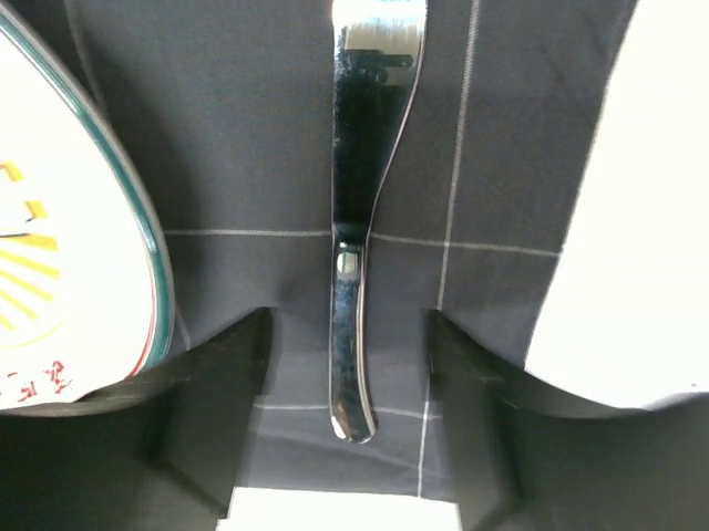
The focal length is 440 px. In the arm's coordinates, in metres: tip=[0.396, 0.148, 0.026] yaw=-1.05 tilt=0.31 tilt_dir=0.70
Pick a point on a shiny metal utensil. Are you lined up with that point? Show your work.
Shiny metal utensil: pixel (378, 32)
Where the gripper would land: (349, 301)
Error right in the picture ≈ 0.009 m
Error up in the picture ≈ 0.087 m
Picture right, in the arm's axes = (cos(yaw), sin(yaw)) = (cos(-1.05), sin(-1.05)) = (0.498, -0.867)
Picture up, in the arm's axes = (-sin(yaw), cos(yaw)) = (0.867, 0.498)
Move = error right × picture right + error up × picture up = 0.009 × (0.498, -0.867) + 0.087 × (0.867, 0.498) = (0.080, 0.036) m
New position = tip + move = (0.396, 0.148) + (0.080, 0.036) = (0.476, 0.184) m
Length of the move = √(0.080² + 0.036²) = 0.088 m
Lined up (within 0.02 m)? 0.088 ≥ 0.02, so no
